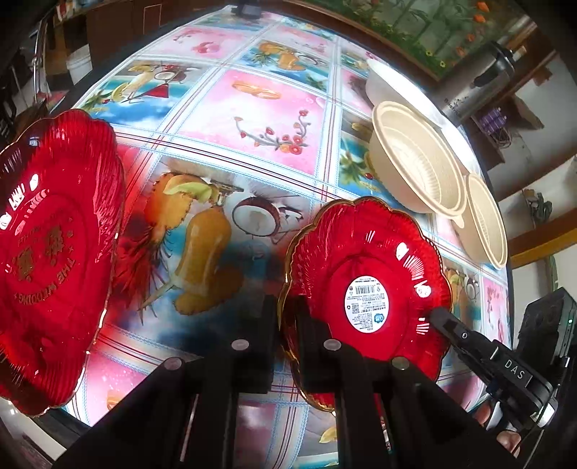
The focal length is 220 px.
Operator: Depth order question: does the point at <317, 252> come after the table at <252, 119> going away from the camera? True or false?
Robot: false
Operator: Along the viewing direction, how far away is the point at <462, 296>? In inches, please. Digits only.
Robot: 8.0
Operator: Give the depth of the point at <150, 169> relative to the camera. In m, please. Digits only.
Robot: 0.134
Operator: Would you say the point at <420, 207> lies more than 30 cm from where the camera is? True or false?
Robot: false
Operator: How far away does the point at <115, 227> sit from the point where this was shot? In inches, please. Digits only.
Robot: 3.2
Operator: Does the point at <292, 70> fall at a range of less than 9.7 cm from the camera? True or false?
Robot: false
